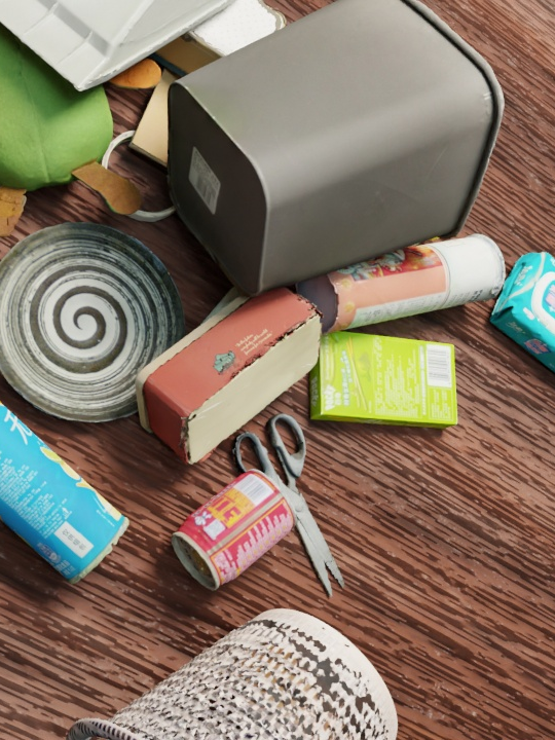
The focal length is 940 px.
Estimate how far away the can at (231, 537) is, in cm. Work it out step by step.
Edge pixels: (185, 568), (280, 489)
Actual size parallel to the image plane ≈ 10.7 cm
Size in the image = √((280 − 185)² + (568 − 489)²) = 124 px
Distance = focal length × actual size ÷ size in the image = 940 × 10.7 ÷ 124 = 81.1 cm
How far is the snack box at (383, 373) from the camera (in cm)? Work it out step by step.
Edge pixels: (310, 374), (456, 383)
Actual size parallel to the image plane ≈ 14.5 cm
Size in the image = √((456 − 310)² + (383 − 374)²) = 146 px
Distance = focal length × actual size ÷ size in the image = 940 × 14.5 ÷ 146 = 93.4 cm
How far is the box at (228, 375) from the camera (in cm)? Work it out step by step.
Edge pixels: (149, 431), (309, 303)
Actual size parallel to the image plane ≈ 17.9 cm
Size in the image = √((309 − 149)² + (431 − 303)²) = 205 px
Distance = focal length × actual size ÷ size in the image = 940 × 17.9 ÷ 205 = 82.1 cm
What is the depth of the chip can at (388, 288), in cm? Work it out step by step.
Edge pixels: (305, 298), (503, 255)
Actual size parallel to the image plane ≈ 19.8 cm
Size in the image = √((503 − 305)² + (298 − 255)²) = 203 px
Distance = focal length × actual size ÷ size in the image = 940 × 19.8 ÷ 203 = 91.7 cm
